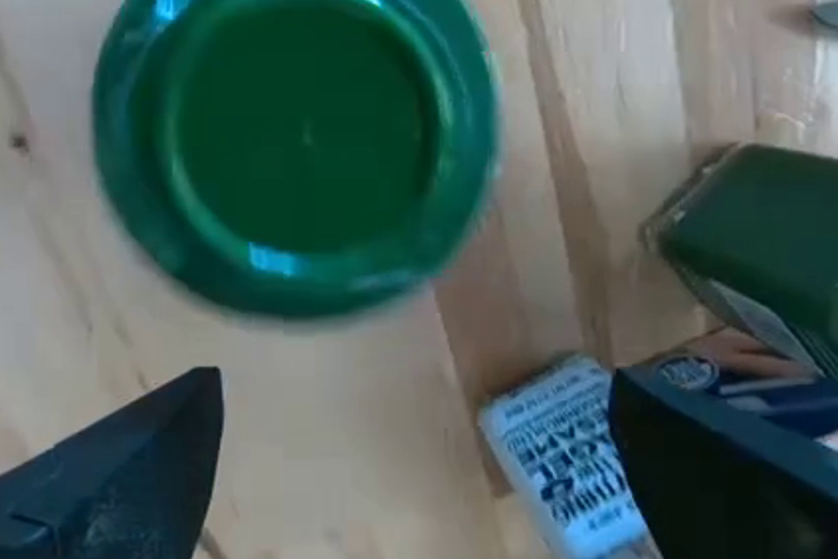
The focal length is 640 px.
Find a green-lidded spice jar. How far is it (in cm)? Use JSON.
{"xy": [296, 94], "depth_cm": 6.7}
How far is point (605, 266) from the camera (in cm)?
20.6
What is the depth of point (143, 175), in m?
0.067
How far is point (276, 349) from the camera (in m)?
0.197
